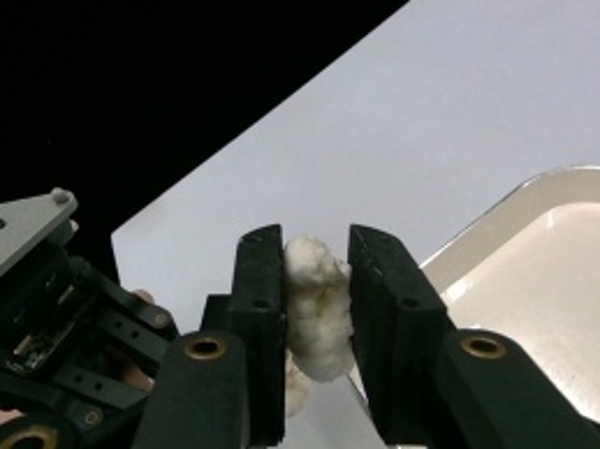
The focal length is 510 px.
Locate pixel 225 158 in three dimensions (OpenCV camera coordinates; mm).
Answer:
(-77, -68, 521)

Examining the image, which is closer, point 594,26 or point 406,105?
point 594,26

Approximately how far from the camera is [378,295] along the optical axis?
0.273 feet

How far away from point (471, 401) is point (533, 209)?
21.5 centimetres

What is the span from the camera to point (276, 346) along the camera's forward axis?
75 mm

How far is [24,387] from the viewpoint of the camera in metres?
0.195

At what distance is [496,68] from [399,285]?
1.109 ft

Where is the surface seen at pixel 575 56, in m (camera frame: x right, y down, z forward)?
(0.175, -0.107, 0.331)

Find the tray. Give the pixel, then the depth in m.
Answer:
(594, 186), 0.237 m

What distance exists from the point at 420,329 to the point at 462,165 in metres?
0.259

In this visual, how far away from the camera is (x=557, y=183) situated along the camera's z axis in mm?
247

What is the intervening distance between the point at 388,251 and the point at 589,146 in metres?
0.228

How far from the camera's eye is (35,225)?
0.182 m

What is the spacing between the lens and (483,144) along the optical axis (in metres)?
0.319

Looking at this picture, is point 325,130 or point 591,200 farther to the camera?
point 325,130

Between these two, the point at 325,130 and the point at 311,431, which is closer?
the point at 311,431

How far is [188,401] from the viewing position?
58 millimetres

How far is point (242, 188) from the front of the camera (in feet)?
1.487
